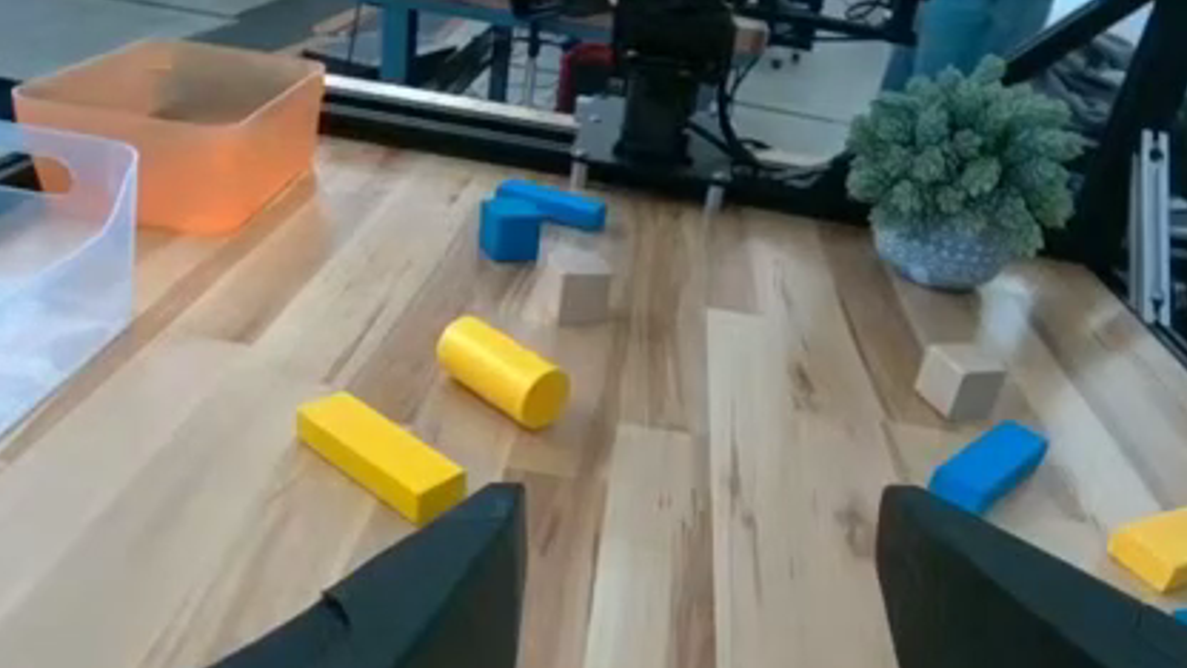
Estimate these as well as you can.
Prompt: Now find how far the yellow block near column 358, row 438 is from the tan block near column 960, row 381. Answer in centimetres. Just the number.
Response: 30.0

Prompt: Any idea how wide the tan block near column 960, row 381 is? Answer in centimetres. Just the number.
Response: 4.1

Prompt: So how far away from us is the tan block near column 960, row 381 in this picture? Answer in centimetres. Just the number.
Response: 47.8

